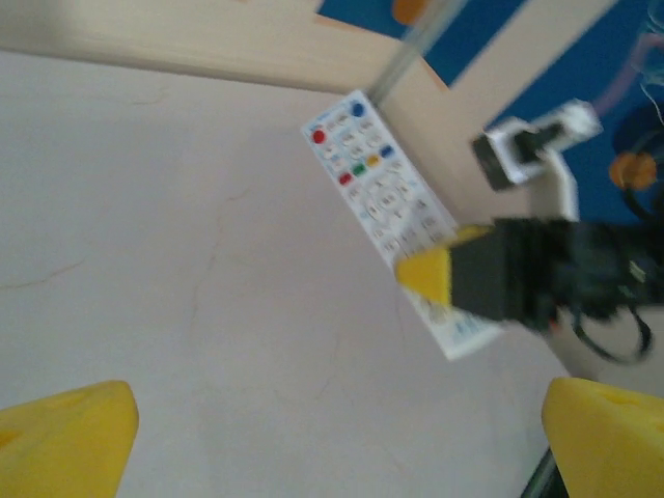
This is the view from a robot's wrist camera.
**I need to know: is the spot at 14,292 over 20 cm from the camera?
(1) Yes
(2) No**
(1) Yes

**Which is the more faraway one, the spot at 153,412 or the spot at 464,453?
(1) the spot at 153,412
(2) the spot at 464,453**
(2) the spot at 464,453

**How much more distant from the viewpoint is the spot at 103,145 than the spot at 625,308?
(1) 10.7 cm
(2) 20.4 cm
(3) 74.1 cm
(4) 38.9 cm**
(2) 20.4 cm

